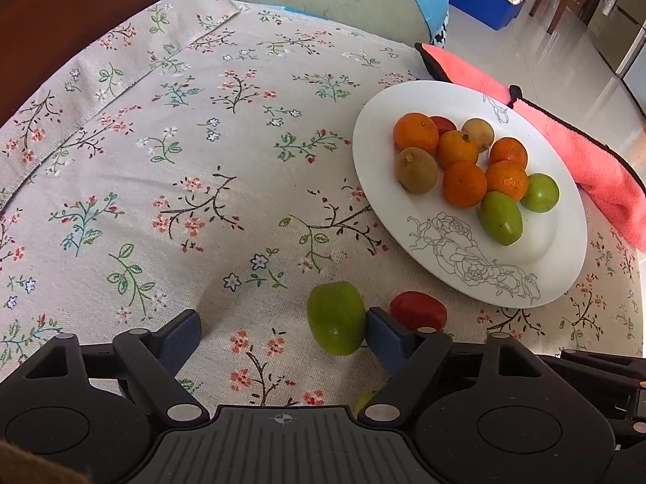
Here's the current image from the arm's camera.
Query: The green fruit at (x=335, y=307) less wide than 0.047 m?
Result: Yes.
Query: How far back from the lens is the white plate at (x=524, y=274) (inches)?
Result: I'd estimate 6.8 in.
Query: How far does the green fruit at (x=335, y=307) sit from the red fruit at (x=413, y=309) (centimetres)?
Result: Straight line: 4.2 cm.
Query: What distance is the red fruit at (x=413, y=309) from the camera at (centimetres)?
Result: Its depth is about 15.5 cm.
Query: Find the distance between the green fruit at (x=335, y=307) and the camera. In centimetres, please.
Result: About 14.6 cm from the camera.
